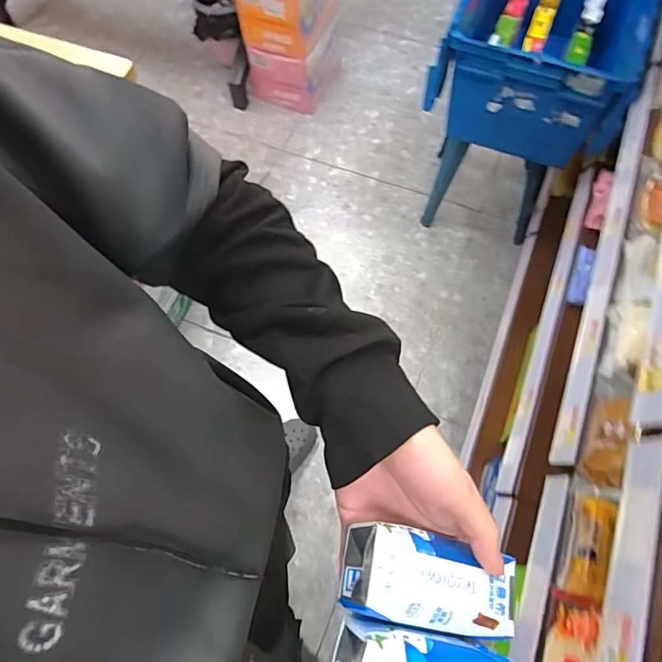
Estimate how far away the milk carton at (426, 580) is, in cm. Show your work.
Edge pixels: (341, 567), (512, 595)
Real size ≈ 10.2 cm
Size in pixels = √((512 - 341)² + (595 - 567)²) = 173 px
Focal length ≈ 500 px
Depth = focal length · real size / size in pixels = 500 · 10.2 / 173 = 29.5 cm
